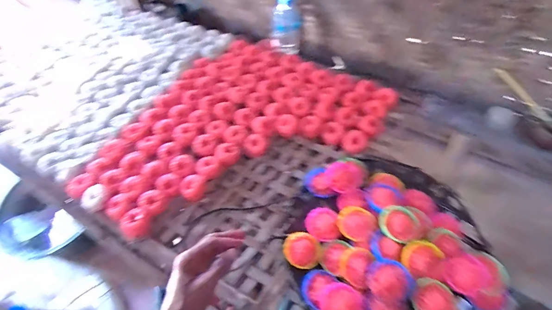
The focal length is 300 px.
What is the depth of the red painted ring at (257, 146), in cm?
67.2
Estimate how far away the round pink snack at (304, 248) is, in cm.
53.0
